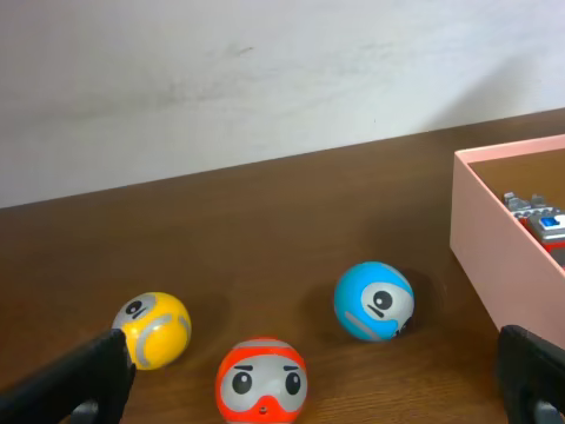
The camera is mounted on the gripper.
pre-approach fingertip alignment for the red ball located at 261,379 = 3.1 cm to the left; 11.1 cm down
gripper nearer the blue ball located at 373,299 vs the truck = The blue ball
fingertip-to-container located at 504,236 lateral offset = 12.7 cm to the right
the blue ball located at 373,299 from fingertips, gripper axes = 4.0 cm to the right; 9.7 cm down; 13.9 cm forward
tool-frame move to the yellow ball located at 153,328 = 11.7 cm to the left; 12.3 cm down; 13.9 cm forward
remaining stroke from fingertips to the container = 15.3 cm
